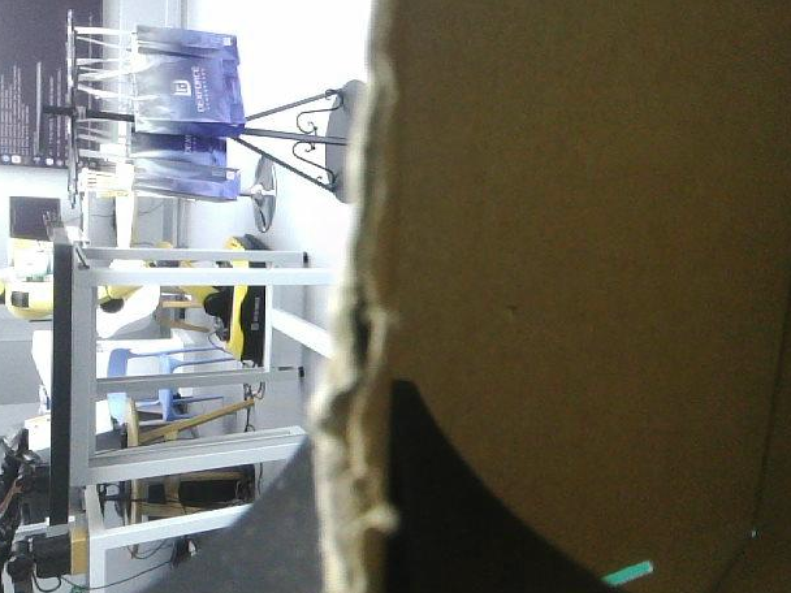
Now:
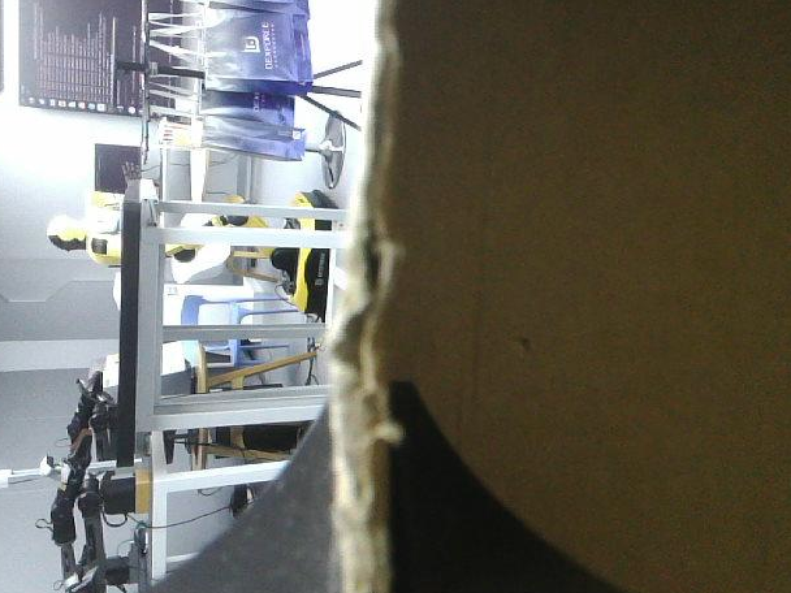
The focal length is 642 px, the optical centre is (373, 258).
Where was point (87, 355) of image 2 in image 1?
[2, 422]
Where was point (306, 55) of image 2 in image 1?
[237, 98]
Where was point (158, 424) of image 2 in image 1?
[93, 477]
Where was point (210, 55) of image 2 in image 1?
[139, 98]
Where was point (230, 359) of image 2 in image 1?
[162, 414]
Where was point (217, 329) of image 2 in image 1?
[149, 380]
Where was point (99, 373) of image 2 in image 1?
[25, 431]
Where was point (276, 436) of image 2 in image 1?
[214, 490]
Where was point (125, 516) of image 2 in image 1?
[59, 580]
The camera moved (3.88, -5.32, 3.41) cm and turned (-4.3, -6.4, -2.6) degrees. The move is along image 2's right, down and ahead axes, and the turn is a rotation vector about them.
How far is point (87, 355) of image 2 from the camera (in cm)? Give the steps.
Same point in image 1: (2, 422)
Lens distortion: small
Without the rotation = (2, 422) rotated by (4.3, 6.4, 2.6) degrees = (91, 350)
Parallax in y = 350 - 355 = -5 px, too small to triangulate
Estimated depth ≈ 575.7 cm
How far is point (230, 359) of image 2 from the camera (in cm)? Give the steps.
Same point in image 1: (162, 414)
Lens distortion: small
Without the rotation = (162, 414) rotated by (4.3, 6.4, 2.6) degrees = (236, 352)
Parallax in y = 352 - 359 = -7 px, too small to triangulate
Estimated depth ≈ 469.5 cm
